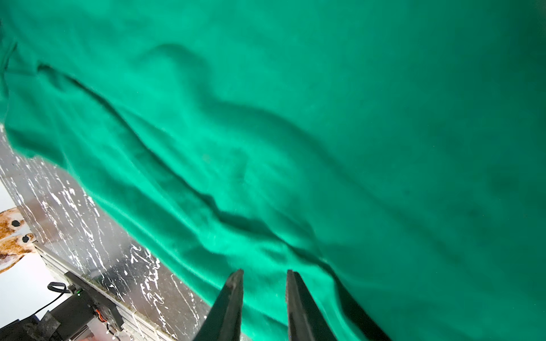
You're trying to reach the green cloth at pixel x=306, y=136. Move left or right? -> right
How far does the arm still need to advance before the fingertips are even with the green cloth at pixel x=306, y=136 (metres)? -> 0.016 m
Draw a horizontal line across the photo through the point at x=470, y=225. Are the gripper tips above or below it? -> below
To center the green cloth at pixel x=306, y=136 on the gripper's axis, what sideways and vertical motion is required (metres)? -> right by 0.017 m / up by 0.064 m
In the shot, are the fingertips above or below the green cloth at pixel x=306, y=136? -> below
